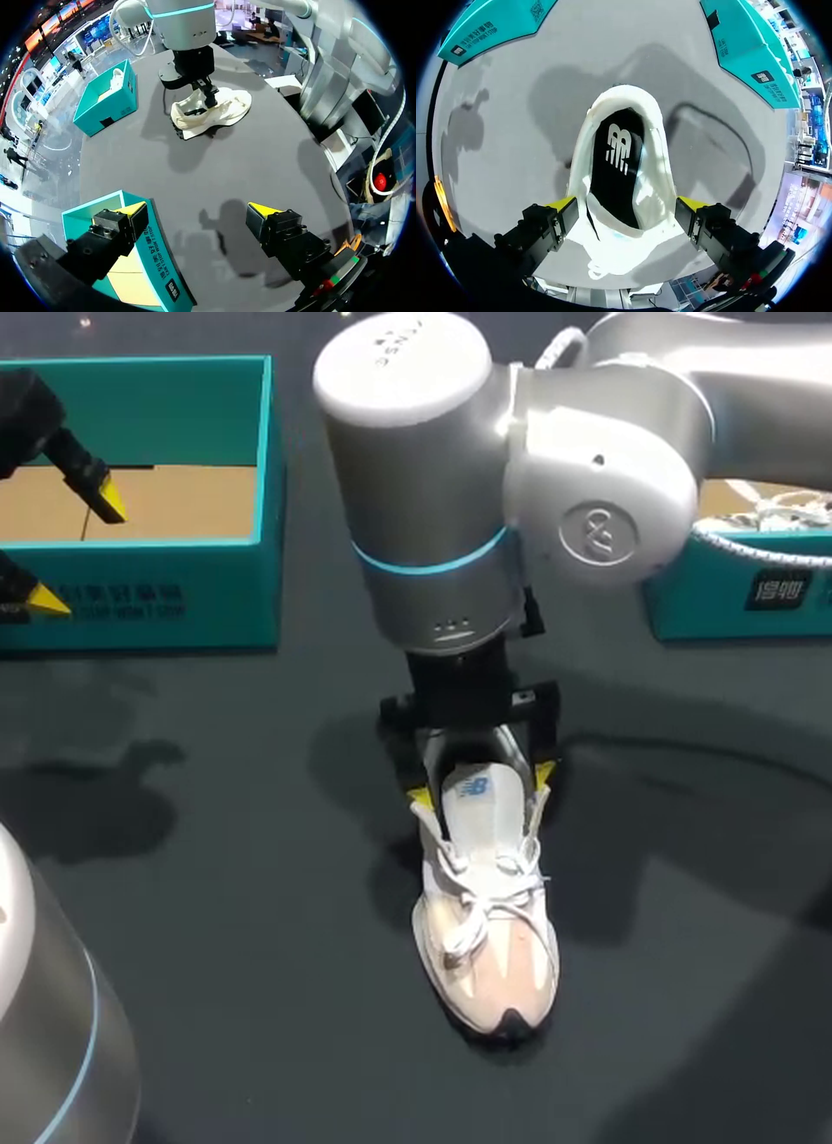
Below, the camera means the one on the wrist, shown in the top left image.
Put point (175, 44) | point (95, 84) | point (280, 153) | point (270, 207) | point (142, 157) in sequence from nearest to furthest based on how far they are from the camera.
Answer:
point (175, 44) < point (270, 207) < point (280, 153) < point (142, 157) < point (95, 84)

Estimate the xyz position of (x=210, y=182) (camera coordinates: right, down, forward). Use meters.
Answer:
(0.018, 0.074, 0.379)

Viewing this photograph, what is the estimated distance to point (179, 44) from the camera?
0.526 feet

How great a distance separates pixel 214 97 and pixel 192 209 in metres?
0.303

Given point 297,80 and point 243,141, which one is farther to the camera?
point 297,80

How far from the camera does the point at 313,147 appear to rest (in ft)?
1.257

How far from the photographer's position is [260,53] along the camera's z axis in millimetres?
2148

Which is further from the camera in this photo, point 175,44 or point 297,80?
point 297,80

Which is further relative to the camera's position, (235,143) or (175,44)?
(235,143)

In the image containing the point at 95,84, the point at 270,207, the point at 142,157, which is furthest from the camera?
the point at 95,84

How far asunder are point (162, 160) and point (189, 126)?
13.5cm

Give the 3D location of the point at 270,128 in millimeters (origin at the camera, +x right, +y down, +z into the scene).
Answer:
(232, -94, 431)

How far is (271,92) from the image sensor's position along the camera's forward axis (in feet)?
1.656

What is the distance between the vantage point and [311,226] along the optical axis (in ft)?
0.920

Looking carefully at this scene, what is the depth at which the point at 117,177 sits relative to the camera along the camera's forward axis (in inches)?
16.21

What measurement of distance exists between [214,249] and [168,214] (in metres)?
0.160

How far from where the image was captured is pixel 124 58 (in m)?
2.712

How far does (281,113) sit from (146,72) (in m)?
0.777

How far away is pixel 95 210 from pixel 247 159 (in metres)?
0.466

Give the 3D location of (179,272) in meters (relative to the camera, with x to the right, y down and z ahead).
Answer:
(-0.068, 0.325, 0.275)

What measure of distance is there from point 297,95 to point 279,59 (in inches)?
84.29

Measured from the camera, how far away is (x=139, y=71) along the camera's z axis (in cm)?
70.9

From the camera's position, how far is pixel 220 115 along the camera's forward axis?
0.406 m
